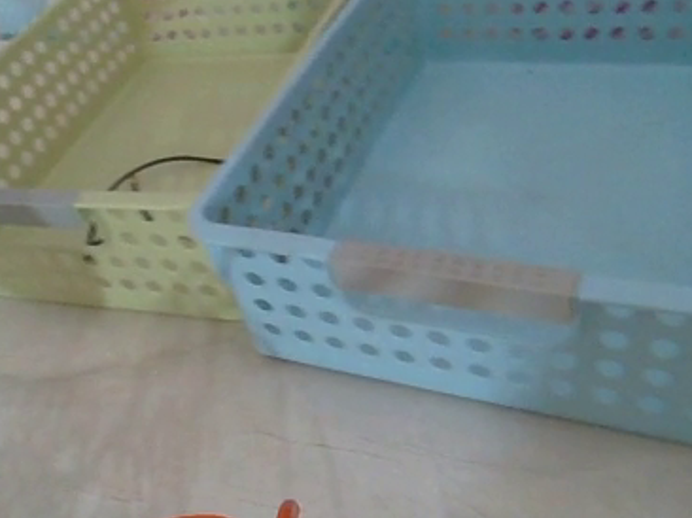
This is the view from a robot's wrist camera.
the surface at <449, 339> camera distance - 11 inches.
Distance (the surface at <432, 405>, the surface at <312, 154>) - 5 inches.
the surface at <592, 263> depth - 14 inches.
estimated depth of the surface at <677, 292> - 9 inches.
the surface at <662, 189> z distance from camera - 15 inches.
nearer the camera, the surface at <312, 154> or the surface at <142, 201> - The surface at <142, 201>.
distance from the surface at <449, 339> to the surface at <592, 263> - 4 inches.
